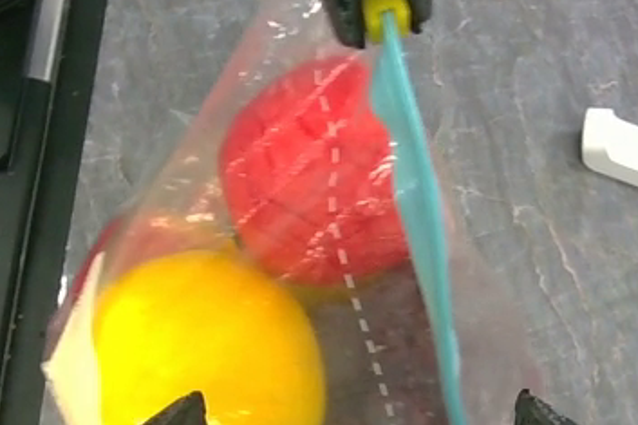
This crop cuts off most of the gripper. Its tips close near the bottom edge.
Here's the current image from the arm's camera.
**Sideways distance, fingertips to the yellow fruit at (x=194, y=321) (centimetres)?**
Left: 4.6 cm.

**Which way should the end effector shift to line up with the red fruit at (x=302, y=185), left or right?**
Left.

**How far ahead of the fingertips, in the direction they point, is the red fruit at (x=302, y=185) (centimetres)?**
7.9 cm.

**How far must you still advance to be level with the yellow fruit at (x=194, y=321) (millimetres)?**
45 mm.

